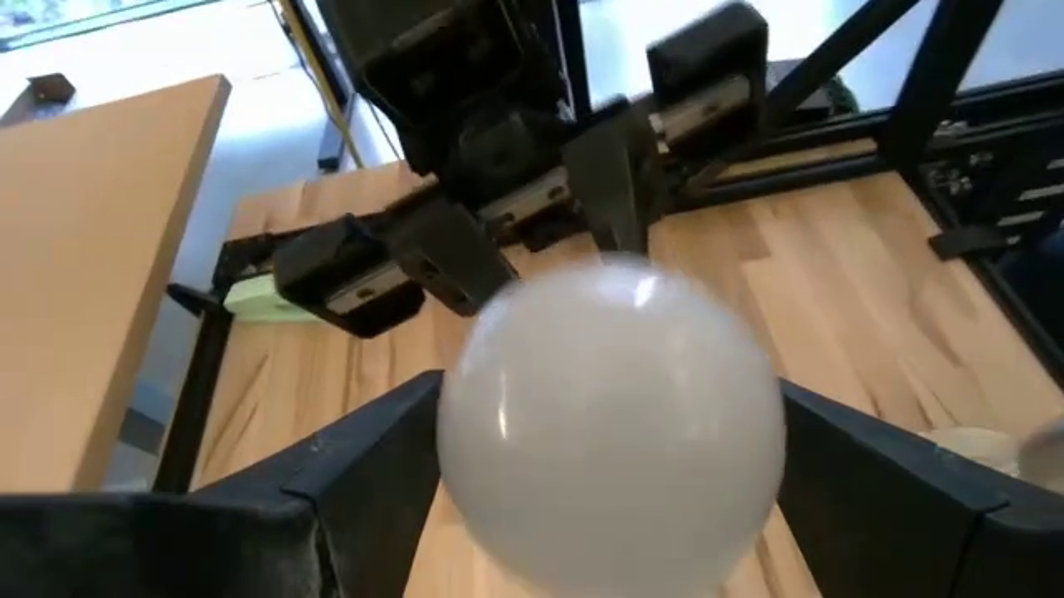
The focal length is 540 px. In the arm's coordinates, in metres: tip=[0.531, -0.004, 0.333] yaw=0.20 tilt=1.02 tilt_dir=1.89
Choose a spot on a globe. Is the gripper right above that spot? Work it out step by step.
Globe: at (614, 422)
Spot straight below the gripper: (586, 397)
Gap right in the picture ≈ 0.005 m
Gap up in the picture ≈ -0.018 m
Picture right, in the arm's axes = (cos(yaw), sin(yaw)) = (cos(0.20), sin(0.20)) = (0.980, 0.199)
Picture up, in the arm's axes = (-sin(yaw), cos(yaw)) = (-0.199, 0.980)
Move = gap right × picture right + gap up × picture up = 0.005 × (0.980, 0.199) + (-0.018) × (-0.199, 0.980) = (0.008, -0.017) m
New position = tip + move = (0.531, -0.004) + (0.008, -0.017) = (0.539, -0.021) m
Distance to move = √(0.008² + (-0.017)²) = 0.019 m
Lined up (within 0.02 m)? 0.019 < 0.02, so yes
